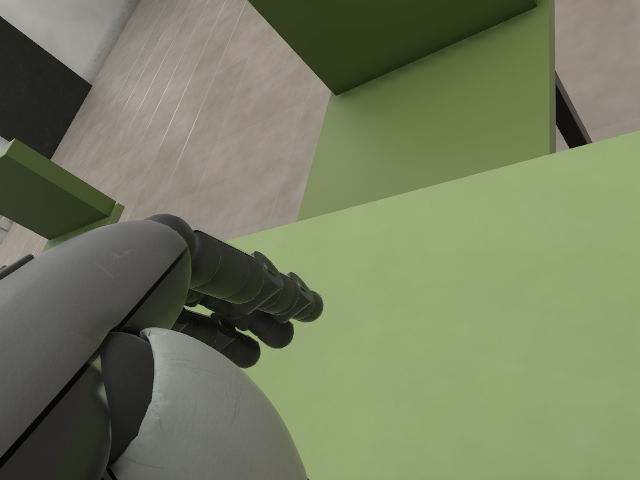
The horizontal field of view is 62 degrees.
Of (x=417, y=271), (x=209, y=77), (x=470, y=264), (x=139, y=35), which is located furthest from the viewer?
(x=139, y=35)

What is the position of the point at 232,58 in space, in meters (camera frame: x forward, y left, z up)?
(3.032, 0.498, 1.033)

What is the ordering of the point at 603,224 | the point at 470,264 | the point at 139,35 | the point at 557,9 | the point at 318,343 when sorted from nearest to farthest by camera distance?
the point at 603,224, the point at 470,264, the point at 318,343, the point at 557,9, the point at 139,35

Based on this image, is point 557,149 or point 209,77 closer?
point 557,149

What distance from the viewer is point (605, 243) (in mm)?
311

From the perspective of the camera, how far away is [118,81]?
14.805 feet

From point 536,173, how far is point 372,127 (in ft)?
2.248

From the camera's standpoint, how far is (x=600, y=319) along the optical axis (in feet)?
0.957

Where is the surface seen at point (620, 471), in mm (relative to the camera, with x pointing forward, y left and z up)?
(251, -142, -109)

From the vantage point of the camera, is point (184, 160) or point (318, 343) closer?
point (318, 343)

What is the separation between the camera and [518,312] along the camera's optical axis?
32.4 cm

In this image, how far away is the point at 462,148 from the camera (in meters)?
0.844

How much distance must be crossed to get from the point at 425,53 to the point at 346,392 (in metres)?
0.823

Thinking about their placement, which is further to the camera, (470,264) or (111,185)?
(111,185)

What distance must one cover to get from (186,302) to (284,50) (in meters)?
2.648

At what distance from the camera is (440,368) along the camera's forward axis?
0.339m

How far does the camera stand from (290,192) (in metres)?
1.944

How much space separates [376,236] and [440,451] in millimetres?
180

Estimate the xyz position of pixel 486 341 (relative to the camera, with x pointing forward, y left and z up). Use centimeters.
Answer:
(32.8, -10.3, -6.3)

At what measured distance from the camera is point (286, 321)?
17.2 centimetres

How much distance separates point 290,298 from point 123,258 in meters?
0.077

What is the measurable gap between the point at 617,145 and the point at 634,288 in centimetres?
10.2

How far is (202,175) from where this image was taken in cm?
250.1
